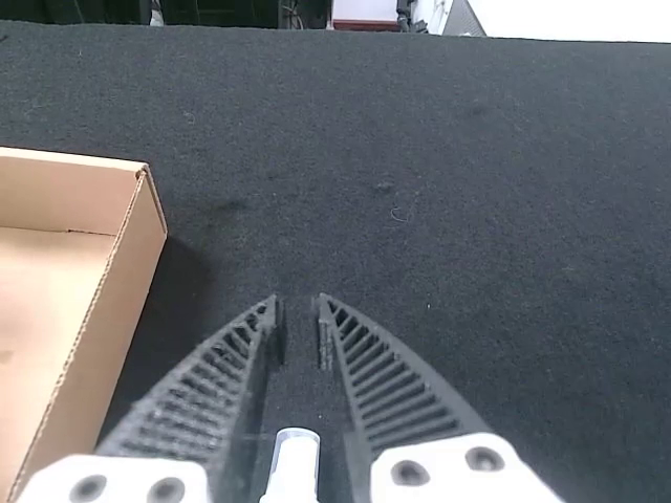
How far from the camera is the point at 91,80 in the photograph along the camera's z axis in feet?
1.079

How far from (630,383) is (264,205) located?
0.204 m

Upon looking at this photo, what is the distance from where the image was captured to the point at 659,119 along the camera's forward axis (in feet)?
1.141

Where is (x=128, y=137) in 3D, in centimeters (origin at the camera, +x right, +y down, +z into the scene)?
(-12.5, -6.8, 29.7)

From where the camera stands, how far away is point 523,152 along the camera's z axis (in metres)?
0.316

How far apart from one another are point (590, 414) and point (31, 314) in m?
0.257

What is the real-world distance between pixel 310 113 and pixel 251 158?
0.195 feet

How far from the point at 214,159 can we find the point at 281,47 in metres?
0.132

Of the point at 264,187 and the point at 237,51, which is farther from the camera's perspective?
the point at 237,51

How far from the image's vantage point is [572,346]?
0.762ft

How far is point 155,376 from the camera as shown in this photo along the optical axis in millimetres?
208

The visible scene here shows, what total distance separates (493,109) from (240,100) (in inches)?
7.05

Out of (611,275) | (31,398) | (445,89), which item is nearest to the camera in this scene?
(31,398)

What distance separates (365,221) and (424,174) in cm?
5.6

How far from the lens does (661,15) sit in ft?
2.063

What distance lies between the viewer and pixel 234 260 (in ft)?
0.813

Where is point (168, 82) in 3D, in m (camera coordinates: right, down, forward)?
(-0.112, -0.115, 0.333)

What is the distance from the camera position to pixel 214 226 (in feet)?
0.854

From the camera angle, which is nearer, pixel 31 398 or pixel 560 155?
pixel 31 398

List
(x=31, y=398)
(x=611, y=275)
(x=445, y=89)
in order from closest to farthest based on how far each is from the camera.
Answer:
1. (x=31, y=398)
2. (x=611, y=275)
3. (x=445, y=89)

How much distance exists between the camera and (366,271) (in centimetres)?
24.9

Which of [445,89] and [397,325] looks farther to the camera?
[445,89]

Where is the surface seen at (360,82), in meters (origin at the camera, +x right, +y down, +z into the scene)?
(0.023, -0.121, 0.350)
